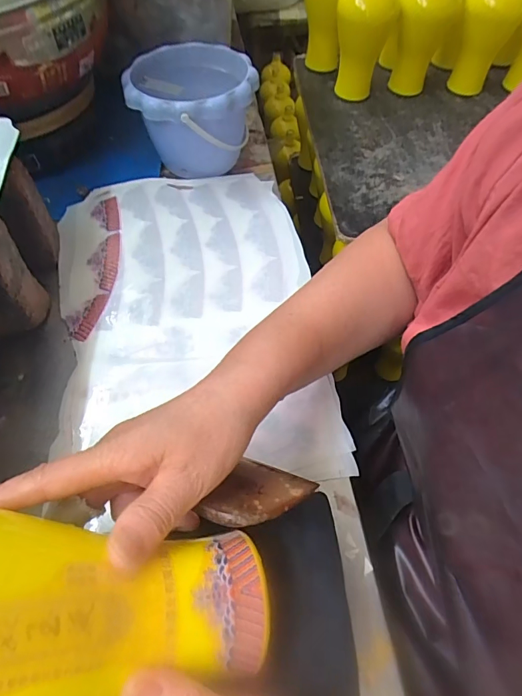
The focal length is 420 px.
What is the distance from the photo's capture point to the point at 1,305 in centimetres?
38.5

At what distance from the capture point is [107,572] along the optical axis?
188 millimetres

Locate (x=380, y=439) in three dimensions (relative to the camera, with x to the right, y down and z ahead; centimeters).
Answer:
(10.5, 8.0, 37.0)

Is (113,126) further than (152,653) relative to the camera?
Yes

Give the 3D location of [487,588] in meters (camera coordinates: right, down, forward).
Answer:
(0.108, 0.115, 0.201)

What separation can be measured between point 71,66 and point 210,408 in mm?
446

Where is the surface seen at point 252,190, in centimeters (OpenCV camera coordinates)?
(-1.1, -20.9, 55.9)

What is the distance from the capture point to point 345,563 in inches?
12.37

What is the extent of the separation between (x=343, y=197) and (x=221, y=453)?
0.56 meters

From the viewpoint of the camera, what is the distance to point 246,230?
1.700 ft

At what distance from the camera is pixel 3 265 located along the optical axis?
14.20 inches

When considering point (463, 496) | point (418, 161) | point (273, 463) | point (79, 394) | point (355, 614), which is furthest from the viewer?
point (418, 161)

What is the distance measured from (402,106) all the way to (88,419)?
861 millimetres

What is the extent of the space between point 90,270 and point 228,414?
0.32 metres

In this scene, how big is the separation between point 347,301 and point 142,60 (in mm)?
440

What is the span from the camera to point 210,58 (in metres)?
0.55

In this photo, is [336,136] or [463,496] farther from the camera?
[336,136]

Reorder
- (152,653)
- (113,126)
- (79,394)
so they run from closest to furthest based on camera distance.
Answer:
1. (152,653)
2. (79,394)
3. (113,126)

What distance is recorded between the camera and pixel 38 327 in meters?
0.43

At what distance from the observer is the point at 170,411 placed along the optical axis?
0.24 meters

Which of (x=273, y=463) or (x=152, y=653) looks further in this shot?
(x=273, y=463)

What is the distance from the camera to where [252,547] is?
8.84 inches

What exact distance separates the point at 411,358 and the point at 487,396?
0.07m
